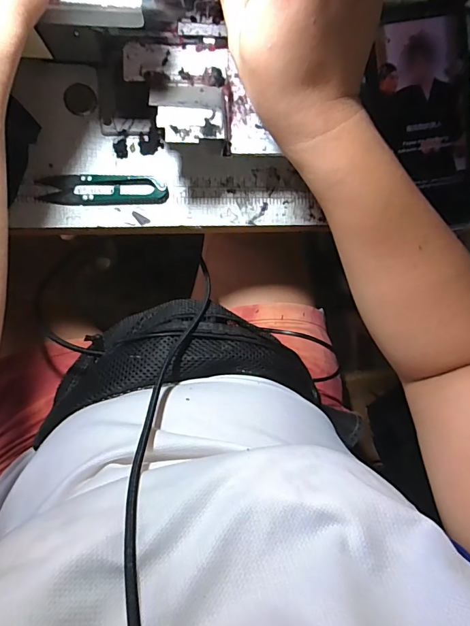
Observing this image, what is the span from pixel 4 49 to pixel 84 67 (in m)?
0.14

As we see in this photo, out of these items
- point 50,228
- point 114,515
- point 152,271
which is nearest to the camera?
point 114,515

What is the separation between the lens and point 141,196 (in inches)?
13.19

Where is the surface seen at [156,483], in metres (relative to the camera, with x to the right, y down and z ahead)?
(-0.045, 0.098, 0.234)

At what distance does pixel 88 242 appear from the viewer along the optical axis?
944 mm

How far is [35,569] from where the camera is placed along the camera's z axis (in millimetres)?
180

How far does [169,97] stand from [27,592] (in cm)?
29.9

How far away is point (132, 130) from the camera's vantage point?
0.33 m

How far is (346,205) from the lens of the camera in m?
0.24

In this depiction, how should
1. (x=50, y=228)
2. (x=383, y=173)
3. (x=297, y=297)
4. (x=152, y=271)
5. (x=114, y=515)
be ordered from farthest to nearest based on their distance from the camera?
(x=152, y=271) > (x=297, y=297) > (x=50, y=228) > (x=383, y=173) > (x=114, y=515)

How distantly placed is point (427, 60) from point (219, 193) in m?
0.19

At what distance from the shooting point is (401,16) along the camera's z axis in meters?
0.31

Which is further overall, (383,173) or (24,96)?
(24,96)

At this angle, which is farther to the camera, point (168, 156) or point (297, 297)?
point (297, 297)

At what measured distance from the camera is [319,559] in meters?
0.18

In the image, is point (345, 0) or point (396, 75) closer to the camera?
point (345, 0)

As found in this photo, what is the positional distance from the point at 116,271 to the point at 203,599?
0.90m

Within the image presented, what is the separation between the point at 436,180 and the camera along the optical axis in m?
0.32

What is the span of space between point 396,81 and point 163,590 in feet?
1.20

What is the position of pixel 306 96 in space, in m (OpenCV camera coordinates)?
(0.038, -0.114, 0.214)

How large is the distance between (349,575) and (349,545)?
1.6 cm

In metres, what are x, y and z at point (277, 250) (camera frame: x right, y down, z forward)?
(0.052, -0.076, 0.494)

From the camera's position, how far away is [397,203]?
23.9 cm
